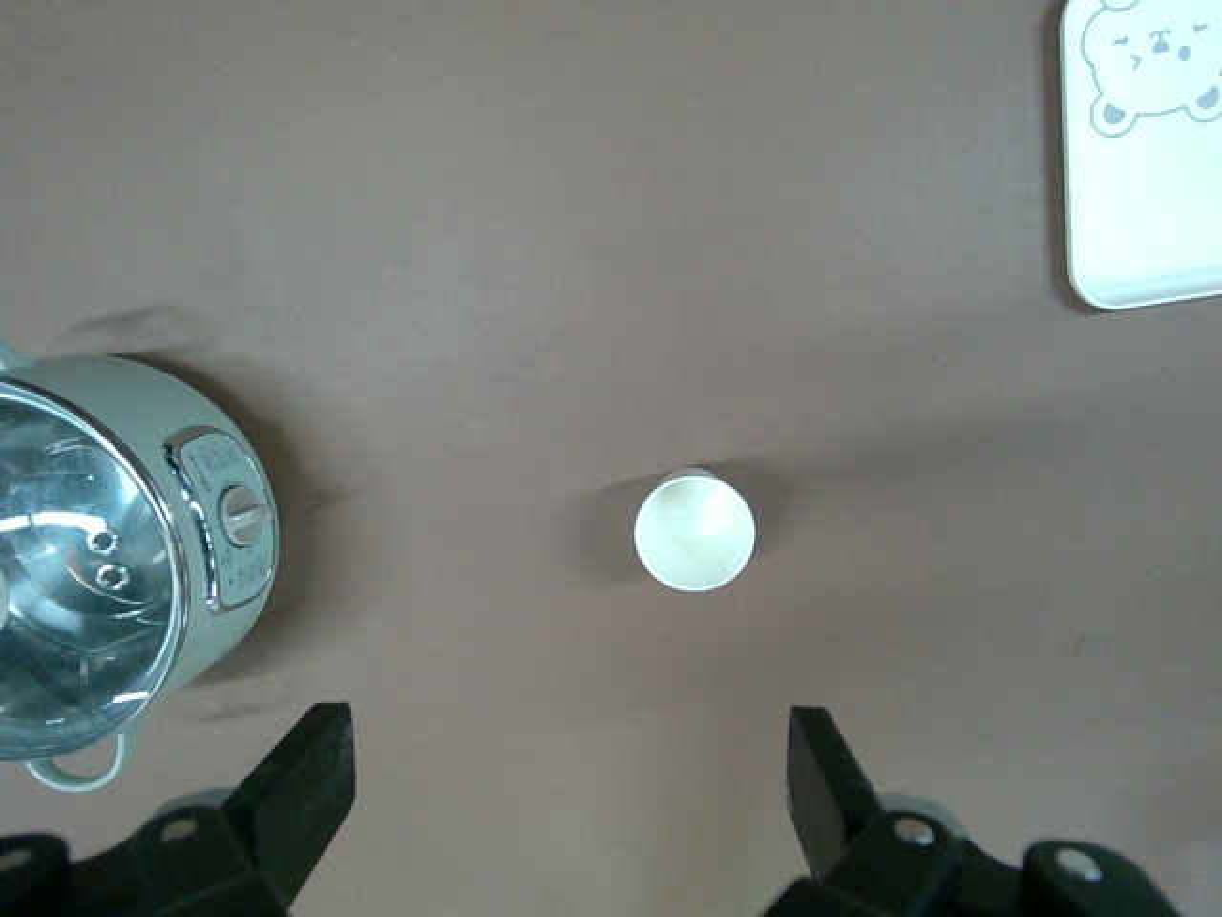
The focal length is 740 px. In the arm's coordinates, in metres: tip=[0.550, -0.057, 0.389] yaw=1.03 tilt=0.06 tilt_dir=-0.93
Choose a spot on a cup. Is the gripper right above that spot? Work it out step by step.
Cup: at (694, 533)
Going straight down, the gripper lands at: (616, 472)
Error right in the picture ≈ 0.055 m
Error up in the picture ≈ -0.043 m
Picture right, in the arm's axes = (cos(yaw), sin(yaw)) = (cos(1.03), sin(1.03)) = (0.515, 0.857)
Picture up, in the arm's axes = (-sin(yaw), cos(yaw)) = (-0.857, 0.515)
Move = error right * picture right + error up * picture up = 0.055 * (0.515, 0.857) + (-0.043) * (-0.857, 0.515) = (0.065, 0.025) m
New position = tip + move = (0.550, -0.057) + (0.065, 0.025) = (0.615, -0.032) m
Distance to move = sqrt(0.065^2 + 0.025^2) = 0.070 m
Lined up (within 0.02 m)? 0.070 >= 0.02, so no
